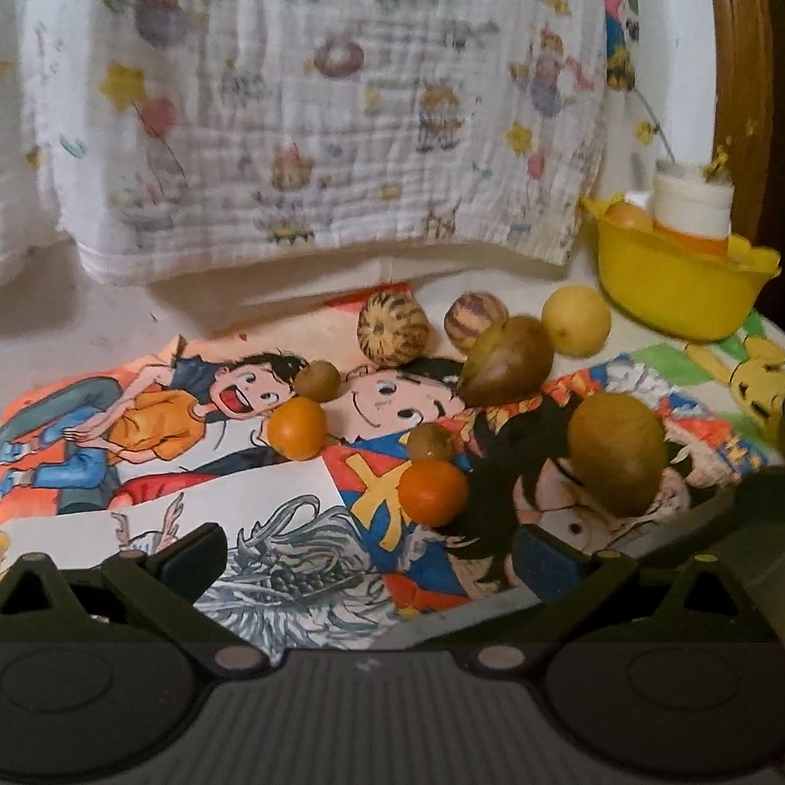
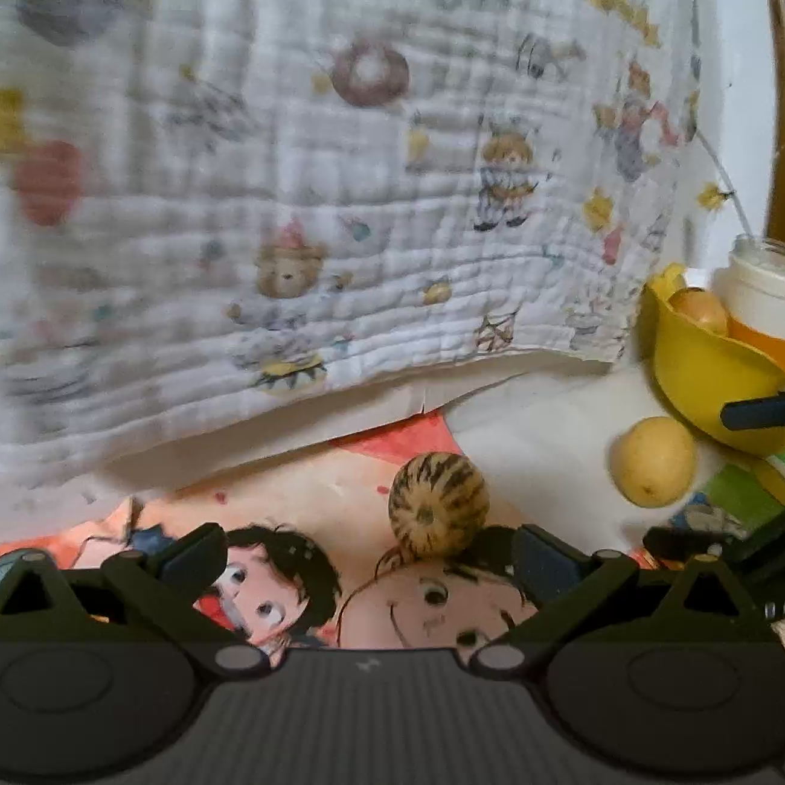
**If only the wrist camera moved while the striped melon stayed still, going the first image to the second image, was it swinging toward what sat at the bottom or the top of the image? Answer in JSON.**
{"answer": "the top"}

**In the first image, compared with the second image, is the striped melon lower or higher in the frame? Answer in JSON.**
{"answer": "higher"}

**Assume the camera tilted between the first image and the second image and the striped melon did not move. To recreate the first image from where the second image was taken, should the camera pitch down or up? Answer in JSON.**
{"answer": "down"}

